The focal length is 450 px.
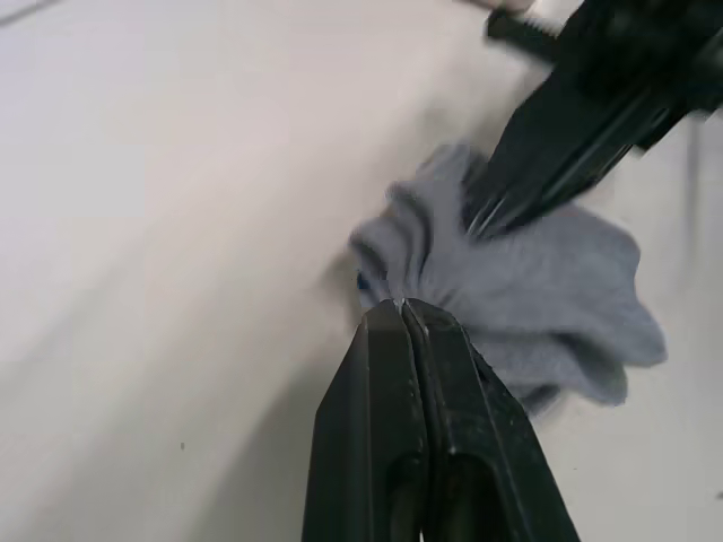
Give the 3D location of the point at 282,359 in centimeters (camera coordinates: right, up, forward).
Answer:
(-2.7, -3.1, 15.2)

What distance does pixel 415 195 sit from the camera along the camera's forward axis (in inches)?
5.03

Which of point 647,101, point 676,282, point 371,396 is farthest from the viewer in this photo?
point 676,282

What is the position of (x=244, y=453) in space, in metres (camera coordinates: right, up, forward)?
(-0.036, -0.056, 0.134)

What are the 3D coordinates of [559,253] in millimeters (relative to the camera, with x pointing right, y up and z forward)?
(58, 5, 129)

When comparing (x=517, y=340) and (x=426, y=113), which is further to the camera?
(x=426, y=113)

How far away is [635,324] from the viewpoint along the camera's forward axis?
0.413 ft

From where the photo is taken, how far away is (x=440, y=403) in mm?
61

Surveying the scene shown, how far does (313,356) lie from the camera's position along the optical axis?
0.503 ft

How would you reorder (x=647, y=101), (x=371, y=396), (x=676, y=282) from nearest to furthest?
(x=371, y=396) < (x=647, y=101) < (x=676, y=282)

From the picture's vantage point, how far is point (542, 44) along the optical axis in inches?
6.28

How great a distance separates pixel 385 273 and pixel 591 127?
2.70 inches

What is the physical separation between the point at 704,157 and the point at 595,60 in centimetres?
19.4

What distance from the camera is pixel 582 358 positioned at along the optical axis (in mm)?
129

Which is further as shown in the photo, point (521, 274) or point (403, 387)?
point (521, 274)

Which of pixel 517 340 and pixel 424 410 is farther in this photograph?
pixel 517 340

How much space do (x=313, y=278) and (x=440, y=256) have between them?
0.065 meters

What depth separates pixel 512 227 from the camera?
12.2 centimetres

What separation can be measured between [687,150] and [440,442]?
28.8 centimetres

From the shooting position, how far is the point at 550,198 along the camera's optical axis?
0.395 ft

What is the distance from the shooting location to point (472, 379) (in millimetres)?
66

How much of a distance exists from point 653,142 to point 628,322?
0.056 metres
